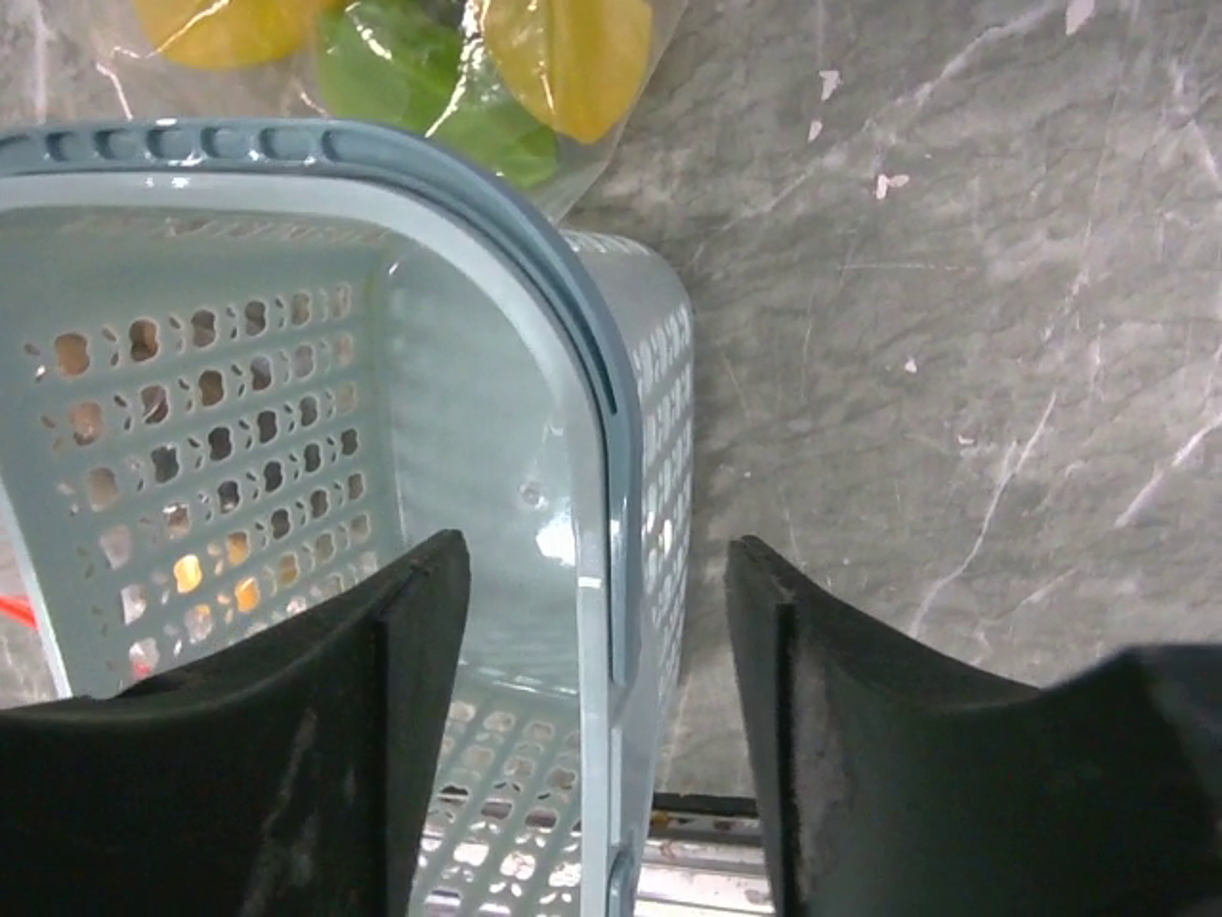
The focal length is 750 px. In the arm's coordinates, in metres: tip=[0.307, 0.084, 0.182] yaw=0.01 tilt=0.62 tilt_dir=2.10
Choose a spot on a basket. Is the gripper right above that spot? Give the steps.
Basket: pixel (302, 348)
Where the gripper would land: (624, 519)
Gap right in the picture ~ -0.188 m
Gap up in the picture ~ -0.002 m
Picture right, in the arm's axes = (cos(yaw), sin(yaw)) = (cos(0.01), sin(0.01)) = (1.000, 0.010)
Picture up, in the arm's axes = (-sin(yaw), cos(yaw)) = (-0.010, 1.000)
Move = gap right * picture right + gap up * picture up = -0.188 * (1.000, 0.010) + (-0.002) * (-0.010, 1.000) = (-0.188, -0.004) m
Goal = tip + move = (0.307, 0.084) + (-0.188, -0.004) = (0.119, 0.080) m
Distance to move = sqrt((-0.188)**2 + (-0.004)**2) = 0.188 m
Lined up (within 0.02 m)? 0.188 >= 0.02, so no
